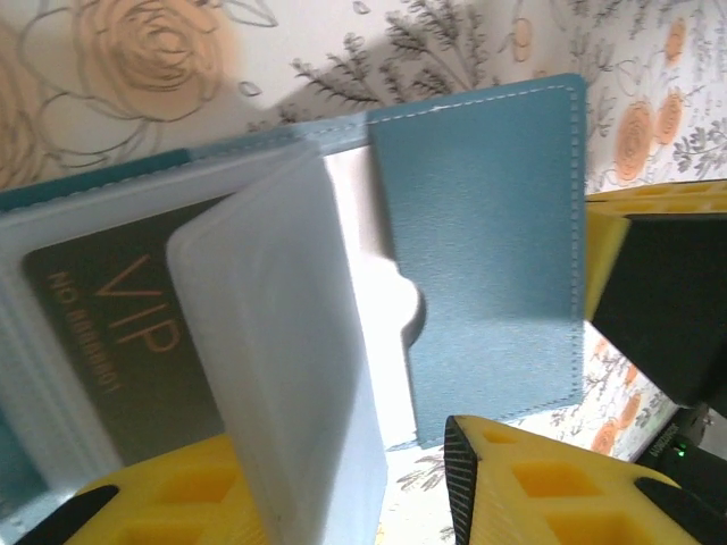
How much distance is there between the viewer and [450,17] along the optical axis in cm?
13.0

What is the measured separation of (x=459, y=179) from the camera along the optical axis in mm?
112

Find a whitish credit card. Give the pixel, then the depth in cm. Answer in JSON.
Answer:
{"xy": [369, 284], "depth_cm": 12.6}

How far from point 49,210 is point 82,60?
0.029m

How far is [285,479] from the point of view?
67 mm

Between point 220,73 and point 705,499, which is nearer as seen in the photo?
point 220,73

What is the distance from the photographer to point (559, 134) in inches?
4.45

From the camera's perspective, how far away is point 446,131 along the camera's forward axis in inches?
4.19

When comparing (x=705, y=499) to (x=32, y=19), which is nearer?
(x=32, y=19)

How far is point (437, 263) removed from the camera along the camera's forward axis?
4.73 inches

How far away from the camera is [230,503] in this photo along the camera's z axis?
58 millimetres

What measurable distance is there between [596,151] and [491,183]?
4.62 inches

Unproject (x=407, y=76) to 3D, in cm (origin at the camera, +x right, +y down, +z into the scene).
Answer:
(1.1, -5.6, 12.5)

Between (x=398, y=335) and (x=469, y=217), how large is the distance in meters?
0.040

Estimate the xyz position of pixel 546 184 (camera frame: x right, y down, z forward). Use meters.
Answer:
(0.048, -0.024, 0.117)

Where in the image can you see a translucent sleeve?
[284, 376]

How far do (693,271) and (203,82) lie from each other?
12.5 centimetres

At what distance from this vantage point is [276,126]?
4.16 inches

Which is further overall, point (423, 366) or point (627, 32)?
point (627, 32)
